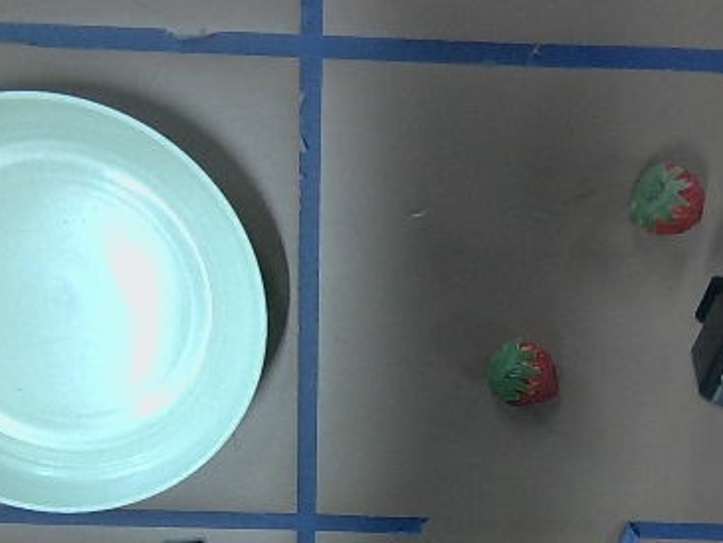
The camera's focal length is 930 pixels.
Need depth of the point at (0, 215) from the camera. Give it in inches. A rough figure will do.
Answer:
17in
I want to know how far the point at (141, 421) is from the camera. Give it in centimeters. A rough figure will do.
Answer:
46cm
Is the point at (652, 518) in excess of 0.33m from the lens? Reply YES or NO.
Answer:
YES
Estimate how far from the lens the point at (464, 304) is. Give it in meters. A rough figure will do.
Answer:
0.44m
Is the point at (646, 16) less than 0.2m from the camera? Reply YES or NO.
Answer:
NO
